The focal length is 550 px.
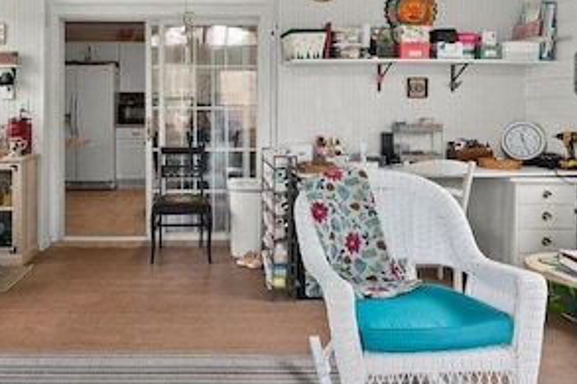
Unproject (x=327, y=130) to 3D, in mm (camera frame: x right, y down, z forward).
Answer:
(291, -502, 4437)

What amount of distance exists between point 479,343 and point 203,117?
3182 millimetres

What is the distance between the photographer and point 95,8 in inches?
174

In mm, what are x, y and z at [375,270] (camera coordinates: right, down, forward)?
(351, 317, 2529)

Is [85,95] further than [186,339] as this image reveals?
Yes

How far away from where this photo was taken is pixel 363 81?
4.42 m

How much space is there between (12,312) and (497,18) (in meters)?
4.09

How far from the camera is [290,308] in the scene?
3487 mm

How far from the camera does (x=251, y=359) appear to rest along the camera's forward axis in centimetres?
281

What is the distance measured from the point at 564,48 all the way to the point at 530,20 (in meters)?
0.34

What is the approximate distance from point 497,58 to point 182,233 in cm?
291

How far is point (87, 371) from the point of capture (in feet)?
8.52

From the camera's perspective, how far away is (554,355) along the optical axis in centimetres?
307

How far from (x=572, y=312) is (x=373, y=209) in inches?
63.9

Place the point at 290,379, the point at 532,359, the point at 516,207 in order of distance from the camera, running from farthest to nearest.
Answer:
the point at 516,207 → the point at 290,379 → the point at 532,359

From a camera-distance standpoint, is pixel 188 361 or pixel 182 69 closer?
pixel 188 361

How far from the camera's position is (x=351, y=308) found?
6.47 ft

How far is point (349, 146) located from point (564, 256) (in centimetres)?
225

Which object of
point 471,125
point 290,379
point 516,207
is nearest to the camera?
point 290,379

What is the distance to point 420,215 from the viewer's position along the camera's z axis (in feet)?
8.56

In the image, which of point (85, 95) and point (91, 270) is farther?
point (85, 95)

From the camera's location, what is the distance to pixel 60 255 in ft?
14.4

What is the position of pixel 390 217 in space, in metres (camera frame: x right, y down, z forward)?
(0.44, 0.10, 2.64)
